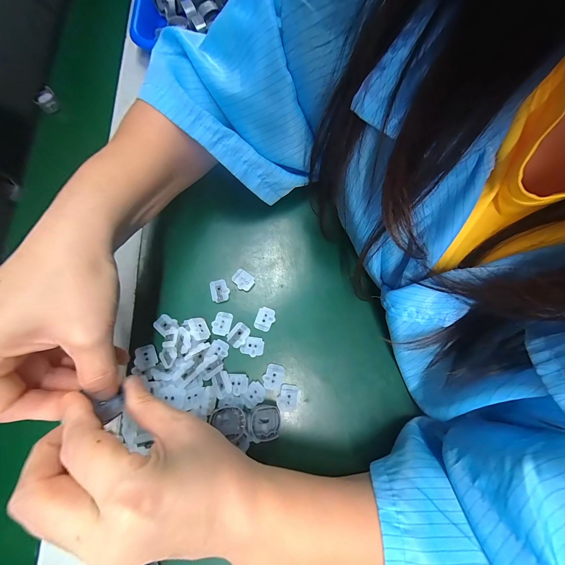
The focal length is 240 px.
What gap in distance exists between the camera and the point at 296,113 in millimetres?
198

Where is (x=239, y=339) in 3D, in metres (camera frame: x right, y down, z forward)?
(-0.040, 0.053, 0.223)

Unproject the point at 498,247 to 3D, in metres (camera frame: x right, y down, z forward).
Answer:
(0.152, -0.024, 0.173)

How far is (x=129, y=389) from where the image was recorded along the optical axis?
163mm

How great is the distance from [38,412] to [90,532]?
7.2 centimetres

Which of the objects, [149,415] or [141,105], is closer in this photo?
[149,415]

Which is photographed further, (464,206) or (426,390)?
(426,390)

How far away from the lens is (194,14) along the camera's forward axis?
0.304 metres

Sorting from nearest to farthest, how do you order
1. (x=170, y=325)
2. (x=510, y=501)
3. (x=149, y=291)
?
(x=510, y=501) < (x=170, y=325) < (x=149, y=291)

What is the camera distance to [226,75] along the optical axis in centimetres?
19.1

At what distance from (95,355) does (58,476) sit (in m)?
0.055

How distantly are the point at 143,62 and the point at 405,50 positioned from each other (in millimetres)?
348

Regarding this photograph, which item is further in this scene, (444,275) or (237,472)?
(444,275)

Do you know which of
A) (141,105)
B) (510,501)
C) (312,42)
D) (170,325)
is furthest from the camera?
(170,325)

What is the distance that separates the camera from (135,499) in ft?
0.353

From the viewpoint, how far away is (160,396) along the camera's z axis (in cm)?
19.7

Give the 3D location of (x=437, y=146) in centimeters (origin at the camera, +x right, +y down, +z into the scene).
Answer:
(9.1, -7.9, 14.3)

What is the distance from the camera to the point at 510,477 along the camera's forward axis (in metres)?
0.129

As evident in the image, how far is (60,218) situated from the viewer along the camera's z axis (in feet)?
0.438

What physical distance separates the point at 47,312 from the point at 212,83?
0.645 feet

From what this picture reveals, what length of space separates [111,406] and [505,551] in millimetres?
240

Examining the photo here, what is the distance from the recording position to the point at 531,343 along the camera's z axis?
0.415 ft

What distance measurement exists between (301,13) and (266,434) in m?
0.301
